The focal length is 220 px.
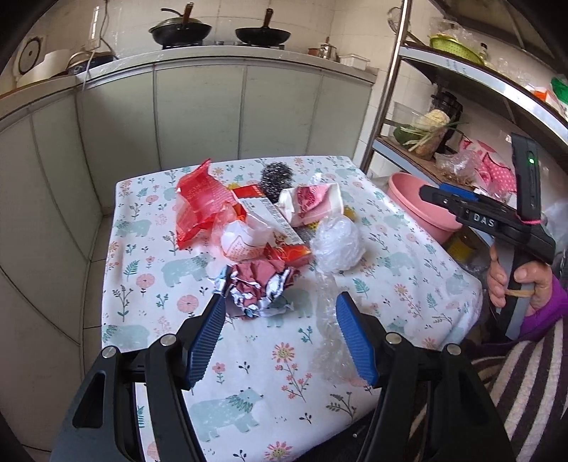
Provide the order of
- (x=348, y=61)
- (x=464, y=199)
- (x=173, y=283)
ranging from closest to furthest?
1. (x=464, y=199)
2. (x=173, y=283)
3. (x=348, y=61)

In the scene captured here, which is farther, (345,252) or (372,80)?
(372,80)

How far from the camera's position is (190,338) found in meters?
0.07

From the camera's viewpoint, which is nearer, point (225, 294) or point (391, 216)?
point (225, 294)

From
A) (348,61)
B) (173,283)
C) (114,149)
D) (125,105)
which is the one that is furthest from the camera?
(348,61)

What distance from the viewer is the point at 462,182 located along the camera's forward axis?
0.51 m

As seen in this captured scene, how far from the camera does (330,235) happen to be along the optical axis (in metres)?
0.24

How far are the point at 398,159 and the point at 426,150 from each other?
114 millimetres

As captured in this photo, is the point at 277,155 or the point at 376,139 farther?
the point at 277,155

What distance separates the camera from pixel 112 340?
146mm

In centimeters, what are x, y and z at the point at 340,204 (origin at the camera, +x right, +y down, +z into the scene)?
(8.0, -5.1, 29.1)

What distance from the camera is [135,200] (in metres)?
0.30

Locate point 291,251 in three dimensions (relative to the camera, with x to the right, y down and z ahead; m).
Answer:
(0.010, 0.011, 0.241)

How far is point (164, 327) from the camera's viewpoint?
0.18 metres

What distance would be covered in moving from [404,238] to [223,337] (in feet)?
1.02

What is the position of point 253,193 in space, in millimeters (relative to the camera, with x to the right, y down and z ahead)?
(-39, -65, 294)

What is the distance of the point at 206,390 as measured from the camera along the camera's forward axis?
14.3 centimetres

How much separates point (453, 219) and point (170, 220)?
24.76 inches

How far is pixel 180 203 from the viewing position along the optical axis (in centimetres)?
26.5

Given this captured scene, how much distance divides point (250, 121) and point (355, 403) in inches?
42.40

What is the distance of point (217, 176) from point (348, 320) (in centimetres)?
35.5

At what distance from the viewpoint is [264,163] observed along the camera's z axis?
421 mm

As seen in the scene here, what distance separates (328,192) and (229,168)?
206 mm
